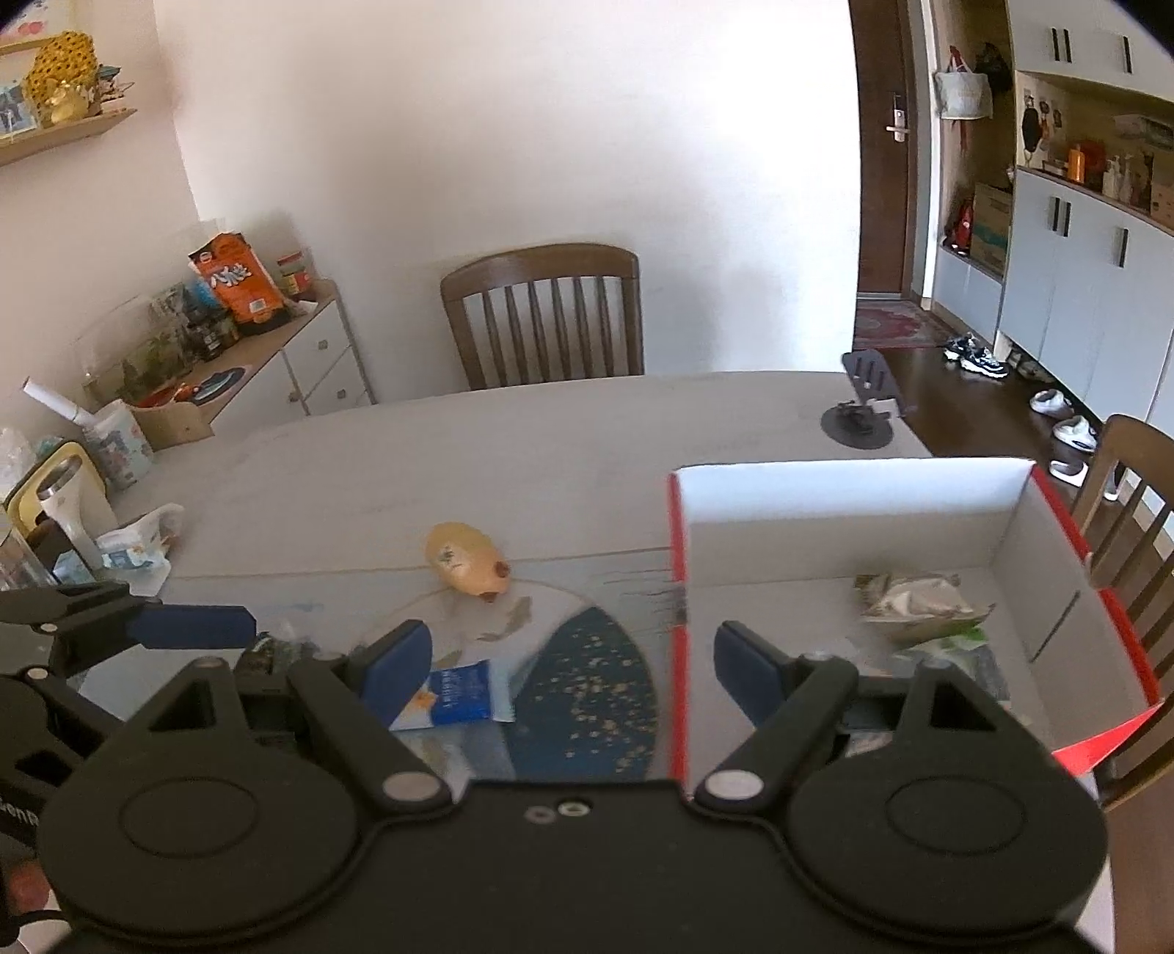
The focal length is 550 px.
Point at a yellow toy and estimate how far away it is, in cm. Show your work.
Pixel: (458, 551)
Edge pixels: (453, 588), (483, 534)
Span in the image = sqrt((483 - 453)^2 + (588 - 534)^2) = 62 px
Physical span ≈ 4.8 cm
Depth = focal length * physical span / span in the image = 550 * 4.8 / 62 = 42.6 cm
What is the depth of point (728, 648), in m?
0.124
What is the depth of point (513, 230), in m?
1.135
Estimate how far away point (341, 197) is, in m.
1.062
